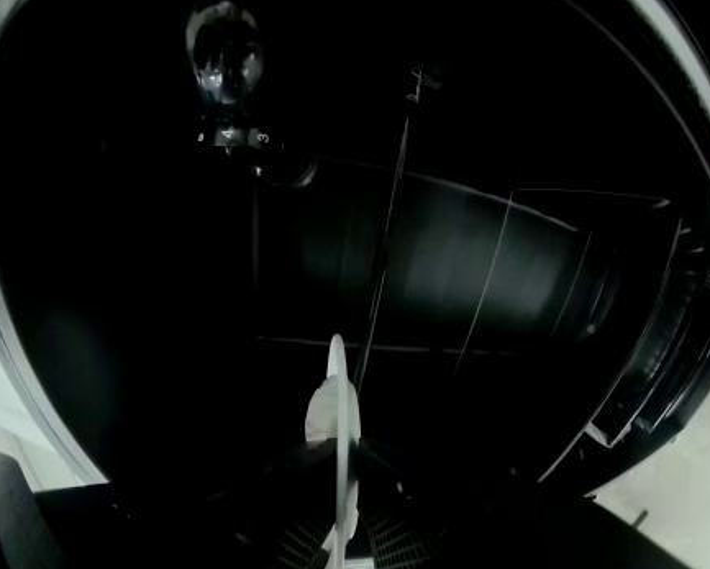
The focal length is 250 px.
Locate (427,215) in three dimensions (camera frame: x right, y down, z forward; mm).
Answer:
(106, -103, 358)

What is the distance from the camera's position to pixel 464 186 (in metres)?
0.34

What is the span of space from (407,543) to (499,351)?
0.47m

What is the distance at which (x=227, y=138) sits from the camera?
0.296 feet

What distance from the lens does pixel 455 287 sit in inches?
15.64

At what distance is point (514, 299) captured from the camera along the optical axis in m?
0.41

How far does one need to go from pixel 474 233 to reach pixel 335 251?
8.62 inches

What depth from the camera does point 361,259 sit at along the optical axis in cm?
36.7

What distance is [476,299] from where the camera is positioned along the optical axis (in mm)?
406

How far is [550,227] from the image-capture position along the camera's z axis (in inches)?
14.57

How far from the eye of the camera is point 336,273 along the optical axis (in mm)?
371

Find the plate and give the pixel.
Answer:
(338, 414)

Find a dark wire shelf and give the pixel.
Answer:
(469,282)

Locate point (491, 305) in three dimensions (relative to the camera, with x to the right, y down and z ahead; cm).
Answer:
(24.5, 3.3, 41.2)

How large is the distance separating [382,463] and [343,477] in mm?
21

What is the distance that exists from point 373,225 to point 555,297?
386 millimetres
